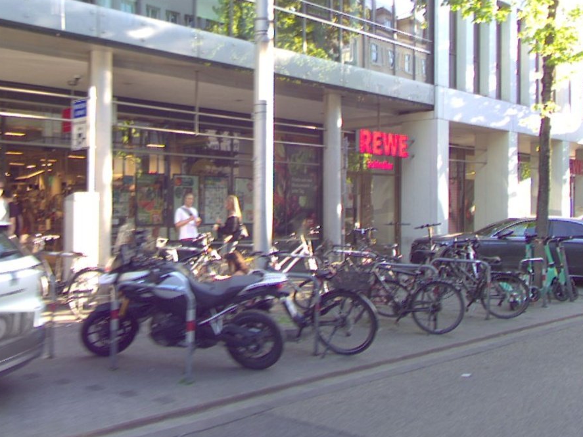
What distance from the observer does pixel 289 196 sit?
19.0 m

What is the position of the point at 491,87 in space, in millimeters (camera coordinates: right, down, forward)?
(5568, -3641, 19969)

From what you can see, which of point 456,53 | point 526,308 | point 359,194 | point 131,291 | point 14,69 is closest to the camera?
point 131,291

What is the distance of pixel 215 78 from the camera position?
13.4 metres

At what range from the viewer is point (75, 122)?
31.7 feet

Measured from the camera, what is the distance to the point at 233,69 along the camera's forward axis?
1282 centimetres

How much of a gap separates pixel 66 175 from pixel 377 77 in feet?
27.9

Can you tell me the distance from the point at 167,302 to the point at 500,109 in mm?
16083

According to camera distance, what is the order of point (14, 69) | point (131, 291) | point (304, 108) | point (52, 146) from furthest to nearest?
1. point (304, 108)
2. point (52, 146)
3. point (14, 69)
4. point (131, 291)

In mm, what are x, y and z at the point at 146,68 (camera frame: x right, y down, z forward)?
(-2750, -2757, 12082)

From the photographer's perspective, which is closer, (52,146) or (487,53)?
(52,146)

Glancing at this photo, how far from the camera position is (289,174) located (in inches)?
750

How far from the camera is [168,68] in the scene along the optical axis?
1244cm

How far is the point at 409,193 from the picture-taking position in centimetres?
1843

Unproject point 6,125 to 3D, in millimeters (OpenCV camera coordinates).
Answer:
(-6748, -2126, 14614)

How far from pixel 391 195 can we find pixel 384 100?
5794mm

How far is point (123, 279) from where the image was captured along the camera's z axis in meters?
6.34

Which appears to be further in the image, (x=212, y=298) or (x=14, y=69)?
(x=14, y=69)

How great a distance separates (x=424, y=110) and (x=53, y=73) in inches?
394

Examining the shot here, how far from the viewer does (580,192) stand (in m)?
27.6

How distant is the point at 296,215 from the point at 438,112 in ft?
15.2

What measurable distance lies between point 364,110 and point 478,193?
5562mm

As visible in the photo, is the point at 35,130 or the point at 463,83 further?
the point at 463,83
